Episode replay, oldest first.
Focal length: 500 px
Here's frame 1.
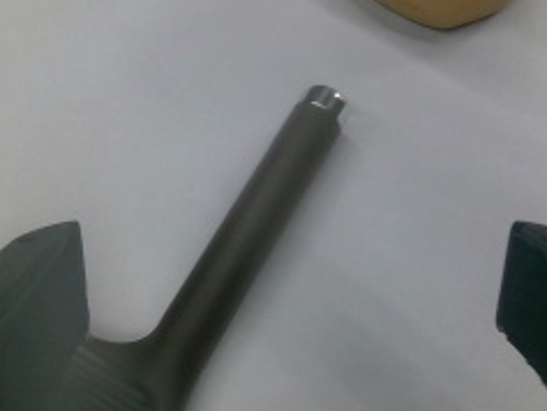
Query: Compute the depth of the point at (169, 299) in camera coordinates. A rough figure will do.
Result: I'd estimate 0.16 meters.
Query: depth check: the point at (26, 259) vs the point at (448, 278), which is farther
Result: My answer is the point at (448, 278).
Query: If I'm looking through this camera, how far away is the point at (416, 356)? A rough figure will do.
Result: Estimated at 0.15 meters.
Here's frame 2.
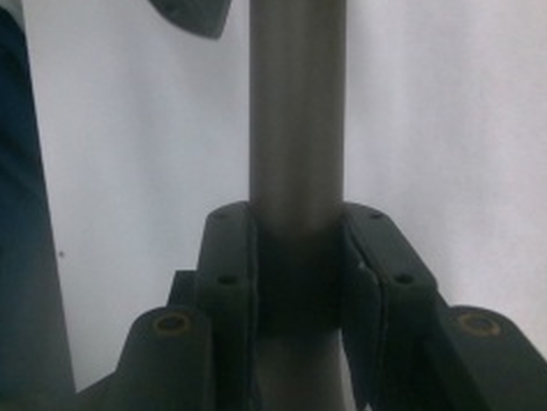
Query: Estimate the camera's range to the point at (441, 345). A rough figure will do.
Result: Estimated at 0.07 meters.
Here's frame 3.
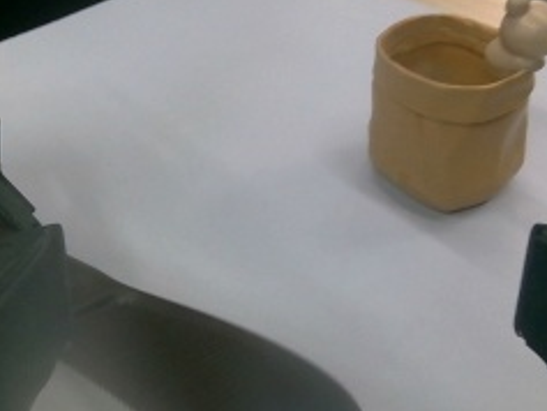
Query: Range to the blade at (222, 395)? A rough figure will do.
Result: That's 0.22 meters.
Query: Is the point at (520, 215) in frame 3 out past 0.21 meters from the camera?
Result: Yes.
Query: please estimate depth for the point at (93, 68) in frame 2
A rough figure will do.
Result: 0.16 meters or so.
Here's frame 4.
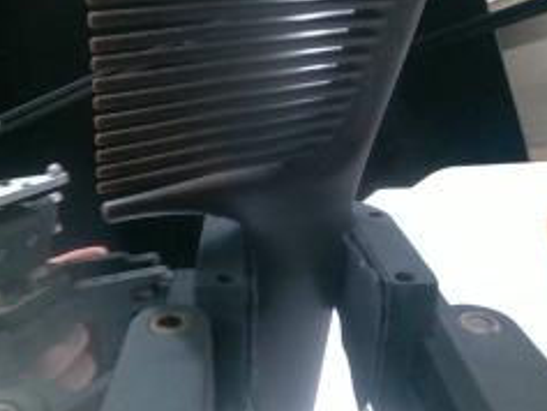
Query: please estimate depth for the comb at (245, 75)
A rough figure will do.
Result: 0.08 meters or so.
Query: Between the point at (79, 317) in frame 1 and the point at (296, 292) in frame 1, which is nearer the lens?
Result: Pretty sure it's the point at (79, 317) in frame 1.
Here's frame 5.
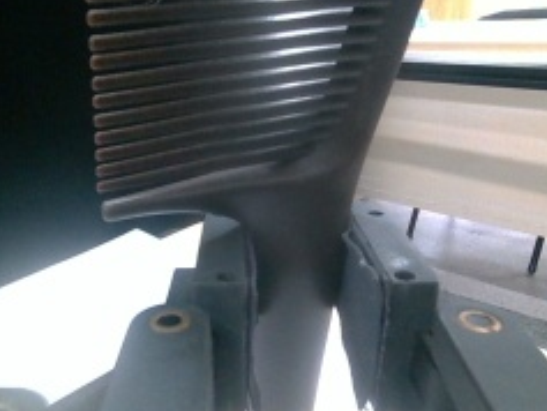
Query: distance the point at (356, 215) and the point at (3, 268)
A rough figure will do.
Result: My estimate is 1.23 meters.
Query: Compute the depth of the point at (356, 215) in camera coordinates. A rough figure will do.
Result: It's 0.10 meters away.
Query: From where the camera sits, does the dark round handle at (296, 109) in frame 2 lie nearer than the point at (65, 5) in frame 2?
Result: Yes.
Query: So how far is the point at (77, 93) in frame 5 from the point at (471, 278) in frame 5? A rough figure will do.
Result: Best guess: 1.32 meters.
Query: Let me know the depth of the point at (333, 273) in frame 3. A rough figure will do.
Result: Depth: 0.26 meters.
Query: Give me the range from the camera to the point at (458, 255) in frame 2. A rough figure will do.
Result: 0.14 meters.
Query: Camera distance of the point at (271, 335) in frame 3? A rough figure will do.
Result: Roughly 0.24 meters from the viewpoint.
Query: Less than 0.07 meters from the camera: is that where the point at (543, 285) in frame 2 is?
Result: No.
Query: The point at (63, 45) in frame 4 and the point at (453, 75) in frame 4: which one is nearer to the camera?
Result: the point at (63, 45) in frame 4
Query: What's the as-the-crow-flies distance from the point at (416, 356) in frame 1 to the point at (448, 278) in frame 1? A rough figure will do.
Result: 0.03 meters
